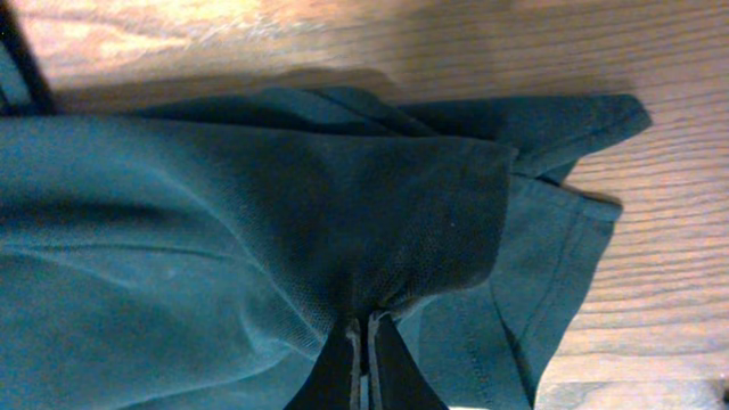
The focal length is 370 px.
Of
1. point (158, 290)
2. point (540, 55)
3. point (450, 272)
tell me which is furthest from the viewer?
point (158, 290)

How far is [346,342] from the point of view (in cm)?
7.5

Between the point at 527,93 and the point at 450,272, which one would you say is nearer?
the point at 450,272

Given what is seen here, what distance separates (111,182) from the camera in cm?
15.8

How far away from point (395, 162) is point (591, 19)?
0.328 feet

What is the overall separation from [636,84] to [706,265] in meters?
0.093

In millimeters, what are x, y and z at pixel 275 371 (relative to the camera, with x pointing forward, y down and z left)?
(187, 86, 44)

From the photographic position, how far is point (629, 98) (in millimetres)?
153

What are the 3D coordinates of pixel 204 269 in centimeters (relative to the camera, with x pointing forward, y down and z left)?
(16.7, 3.0, 7.1)

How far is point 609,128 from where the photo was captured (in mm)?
154

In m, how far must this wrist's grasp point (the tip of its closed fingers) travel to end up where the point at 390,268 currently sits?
0.038

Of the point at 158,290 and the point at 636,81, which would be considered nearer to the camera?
the point at 636,81

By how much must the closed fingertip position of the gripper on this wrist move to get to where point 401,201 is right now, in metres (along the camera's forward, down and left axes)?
(0.045, -0.036, -0.015)

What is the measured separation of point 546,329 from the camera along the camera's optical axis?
6.99 inches

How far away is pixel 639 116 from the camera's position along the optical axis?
15.3 centimetres

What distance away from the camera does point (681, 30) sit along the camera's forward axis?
0.148 metres

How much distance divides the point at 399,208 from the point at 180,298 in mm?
117

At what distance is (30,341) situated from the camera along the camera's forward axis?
18.9 centimetres

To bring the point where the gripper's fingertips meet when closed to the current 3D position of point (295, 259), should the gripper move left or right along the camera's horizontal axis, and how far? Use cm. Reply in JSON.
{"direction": "left", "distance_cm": 2.4}

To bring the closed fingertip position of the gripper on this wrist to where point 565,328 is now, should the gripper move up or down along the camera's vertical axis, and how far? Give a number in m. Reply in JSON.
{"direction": "down", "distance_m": 0.026}

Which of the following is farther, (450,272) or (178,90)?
(178,90)

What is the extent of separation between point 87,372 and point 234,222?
0.449 feet

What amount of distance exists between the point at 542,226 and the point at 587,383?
9.3cm

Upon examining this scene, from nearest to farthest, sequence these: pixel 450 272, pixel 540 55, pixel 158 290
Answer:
pixel 450 272, pixel 540 55, pixel 158 290

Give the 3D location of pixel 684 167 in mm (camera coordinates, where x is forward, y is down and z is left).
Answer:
(161, -16, -142)

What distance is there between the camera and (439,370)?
18.5 cm

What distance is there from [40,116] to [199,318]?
0.399ft
